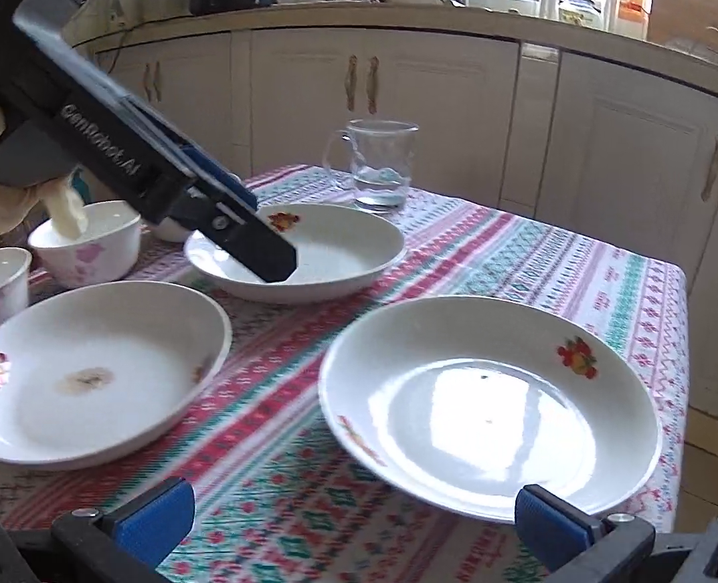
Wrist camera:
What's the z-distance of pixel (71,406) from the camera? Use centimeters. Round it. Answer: About 26cm.
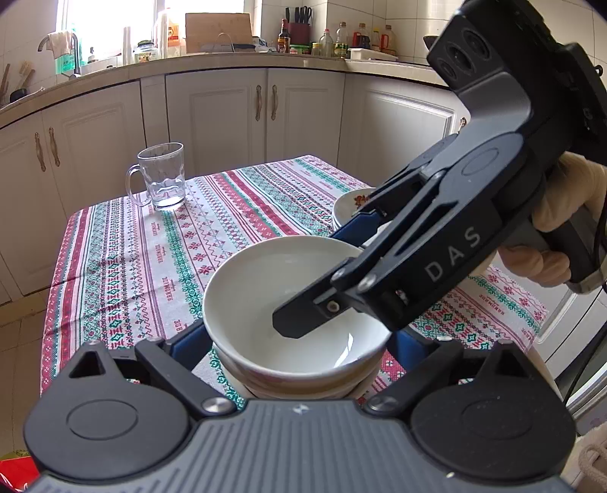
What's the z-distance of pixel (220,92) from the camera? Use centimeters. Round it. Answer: About 86cm.
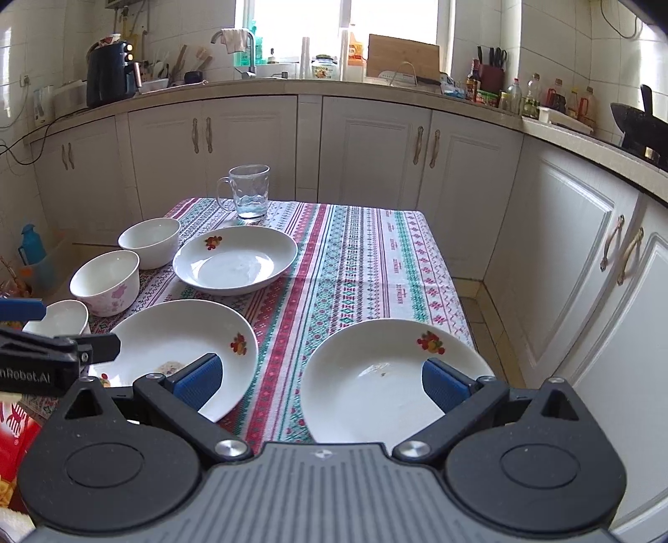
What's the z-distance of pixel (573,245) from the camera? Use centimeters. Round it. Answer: About 63cm.
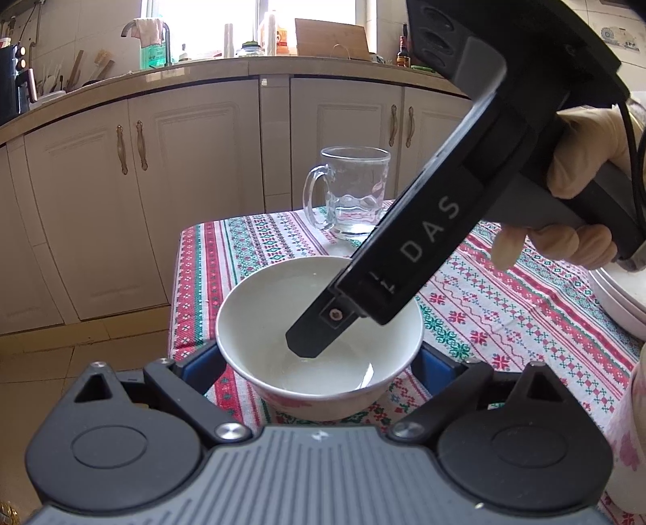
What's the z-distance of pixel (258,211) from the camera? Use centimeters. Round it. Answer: About 89cm.
